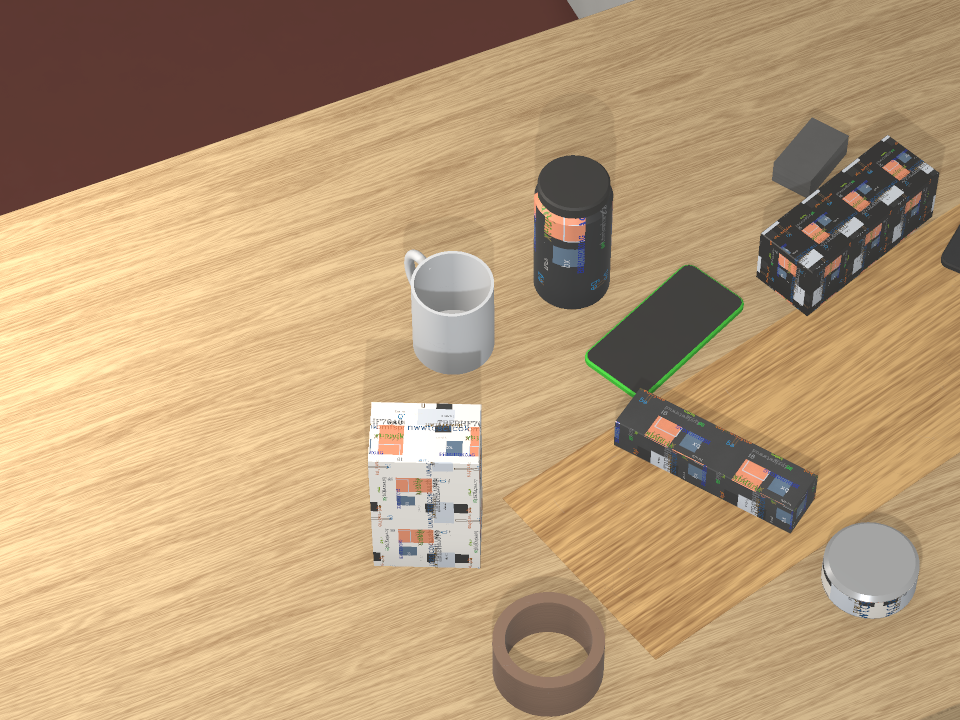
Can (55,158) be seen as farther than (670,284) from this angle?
Yes

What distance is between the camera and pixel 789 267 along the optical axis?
118.88 inches

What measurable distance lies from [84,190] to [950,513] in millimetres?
902

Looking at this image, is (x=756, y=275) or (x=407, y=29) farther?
(x=407, y=29)

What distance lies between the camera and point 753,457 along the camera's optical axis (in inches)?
114.28

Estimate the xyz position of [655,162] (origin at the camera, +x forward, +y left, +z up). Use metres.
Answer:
(3.166, -0.173, 0.195)

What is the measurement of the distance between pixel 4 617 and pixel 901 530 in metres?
0.809

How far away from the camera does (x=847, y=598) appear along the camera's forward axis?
282.5 centimetres

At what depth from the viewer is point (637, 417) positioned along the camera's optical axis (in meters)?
2.931

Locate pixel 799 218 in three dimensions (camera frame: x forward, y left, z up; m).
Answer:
(3.034, -0.302, 0.134)

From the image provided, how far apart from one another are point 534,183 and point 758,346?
11.47 inches

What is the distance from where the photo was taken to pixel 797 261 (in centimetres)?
300.3

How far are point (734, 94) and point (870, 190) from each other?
22.8 cm

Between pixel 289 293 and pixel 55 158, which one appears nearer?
pixel 289 293

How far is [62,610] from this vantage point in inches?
112.37

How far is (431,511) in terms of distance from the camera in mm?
2808

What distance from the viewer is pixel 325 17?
445.4 cm

